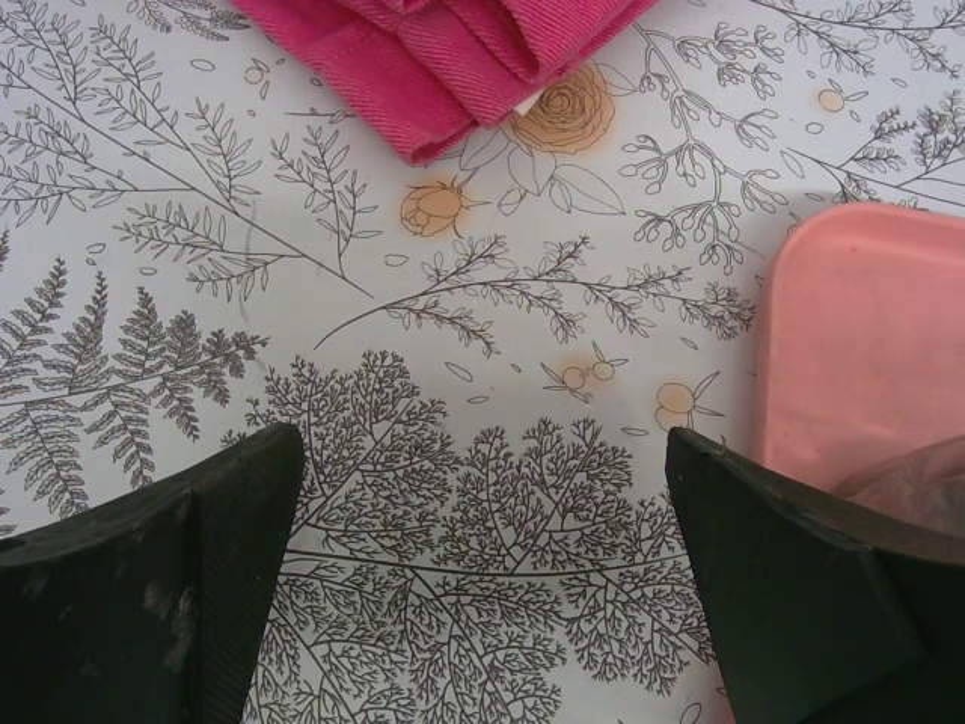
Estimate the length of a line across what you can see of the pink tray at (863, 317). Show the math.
Physical size ~ 7.8 cm
Opposite edges: (859, 204), (859, 468)
Apparent size = 468 - 204 = 264 px
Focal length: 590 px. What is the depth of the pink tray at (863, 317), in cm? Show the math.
Distance from the camera = focal length * physical size / apparent size = 590 * 7.8 / 264 = 17.4 cm
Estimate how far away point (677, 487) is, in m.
0.14
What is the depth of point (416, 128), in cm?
17.0
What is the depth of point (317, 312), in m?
0.17
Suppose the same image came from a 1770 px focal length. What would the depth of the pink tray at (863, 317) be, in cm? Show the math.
Distance from the camera = focal length * physical size / apparent size = 1770 * 7.8 / 264 = 52.3 cm
